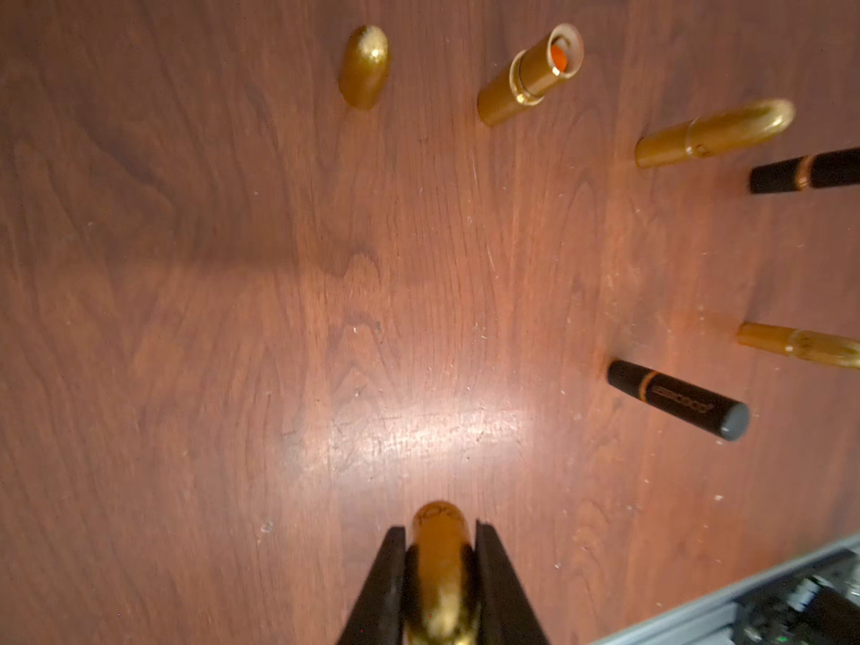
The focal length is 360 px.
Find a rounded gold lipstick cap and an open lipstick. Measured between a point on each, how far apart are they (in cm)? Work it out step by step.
Rounded gold lipstick cap: pixel (441, 558), depth ≈ 7.5 cm
Open lipstick: pixel (529, 76), depth ≈ 14.8 cm
Difference across the image ≈ 14.7 cm
Depth difference = 14.8 − 7.5 = 7.3 cm
Straight-line distance = √(difference across the image² + depth difference²) = √(14.7² + 7.3²) = 16.4 cm
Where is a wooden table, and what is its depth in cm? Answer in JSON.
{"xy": [215, 335], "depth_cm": 16.9}
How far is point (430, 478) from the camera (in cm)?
22.5
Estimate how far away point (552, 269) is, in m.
0.224
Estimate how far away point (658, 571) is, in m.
0.331
